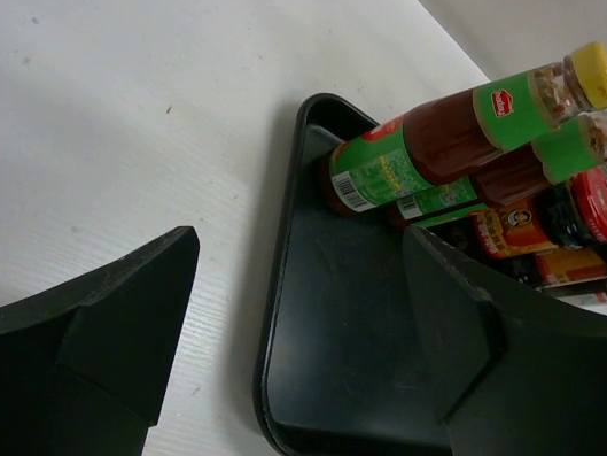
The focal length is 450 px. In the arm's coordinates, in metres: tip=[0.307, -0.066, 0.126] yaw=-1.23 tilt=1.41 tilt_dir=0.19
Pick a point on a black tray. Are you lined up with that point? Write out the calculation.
Black tray: pixel (340, 370)
Going straight down, the gripper lands at: (150, 294)
Gap right in the image ≈ 0.134 m
Gap up in the image ≈ -0.028 m
Image right, in the arm's axes = (cos(yaw), sin(yaw)) = (cos(-1.23), sin(-1.23)) = (0.334, -0.942)
Image up, in the arm's axes = (-sin(yaw), cos(yaw)) = (0.942, 0.334)
Move = gap right × image right + gap up × image up = 0.134 × (0.334, -0.942) + (-0.028) × (0.942, 0.334) = (0.018, -0.136) m
Goal = tip + move = (0.307, -0.066) + (0.018, -0.136) = (0.325, -0.202) m
Length of the move = √(0.018² + (-0.136)²) = 0.137 m
Lined up (within 0.02 m)? 0.137 ≥ 0.02, so no
